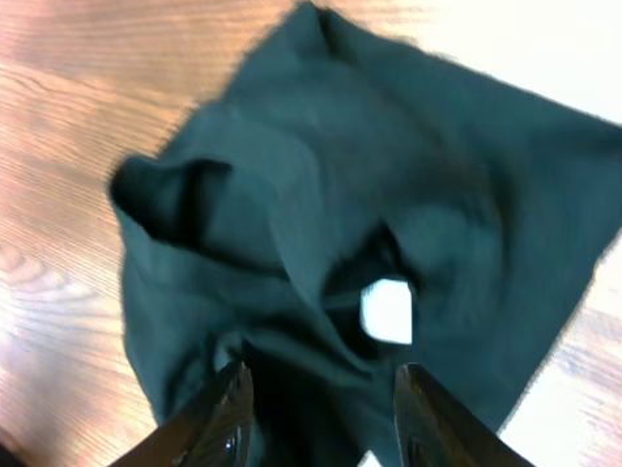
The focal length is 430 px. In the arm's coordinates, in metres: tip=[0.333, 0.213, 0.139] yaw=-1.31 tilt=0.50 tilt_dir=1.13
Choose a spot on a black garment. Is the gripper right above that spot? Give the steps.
Black garment: at (370, 166)
Going straight down, the gripper lands at: (414, 280)
Gap right in the image ≈ -0.018 m
Gap up in the image ≈ 0.051 m
Image right, in the arm's axes = (cos(yaw), sin(yaw)) = (cos(-1.31), sin(-1.31)) = (0.258, -0.966)
Image up, in the arm's axes = (-sin(yaw), cos(yaw)) = (0.966, 0.258)
Move = gap right * image right + gap up * image up = -0.018 * (0.258, -0.966) + 0.051 * (0.966, 0.258) = (0.045, 0.031) m
Target = tip + move = (0.333, 0.213) + (0.045, 0.031) = (0.378, 0.244) m
Distance to move = sqrt(0.045^2 + 0.031^2) = 0.055 m
Lined up (within 0.02 m)? 0.055 >= 0.02, so no
